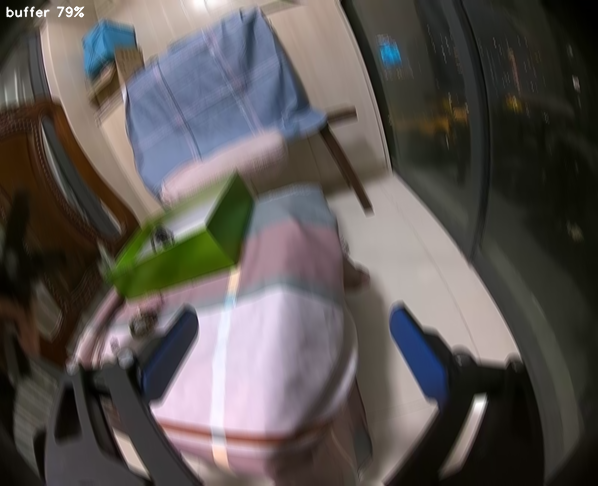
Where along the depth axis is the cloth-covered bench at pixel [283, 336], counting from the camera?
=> approximately 7.8 inches
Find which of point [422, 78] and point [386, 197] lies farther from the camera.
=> point [386, 197]
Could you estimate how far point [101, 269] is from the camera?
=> approximately 13.8 inches
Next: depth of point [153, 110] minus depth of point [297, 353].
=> approximately 27.8 inches
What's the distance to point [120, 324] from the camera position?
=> approximately 12.2 inches
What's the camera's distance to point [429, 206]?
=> approximately 34.1 inches
